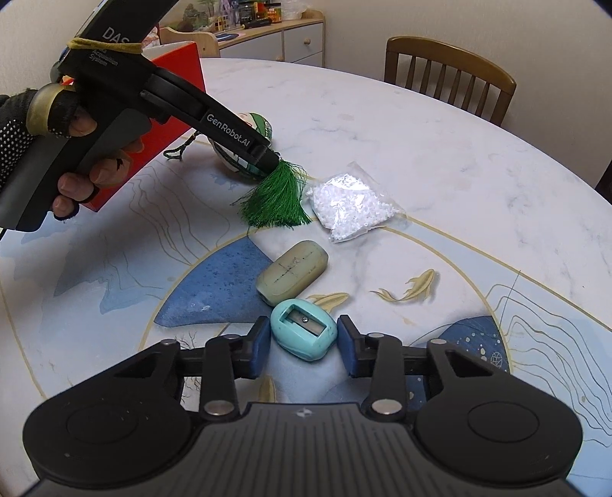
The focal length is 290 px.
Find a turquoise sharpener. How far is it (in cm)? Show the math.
Location: (305, 330)
Edge pixels: (273, 309), (329, 346)
Size in pixels = √((329 - 273)² + (346 - 309)²) = 67 px
True size ≈ 3.7 cm
Distance = focal length × true size / size in pixels = 290 × 3.7 / 67 = 16.0 cm
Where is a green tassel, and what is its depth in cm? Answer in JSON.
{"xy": [275, 202], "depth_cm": 22.1}
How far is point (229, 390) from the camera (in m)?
0.064
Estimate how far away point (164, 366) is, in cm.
7.1
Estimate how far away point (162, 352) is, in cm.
7.9
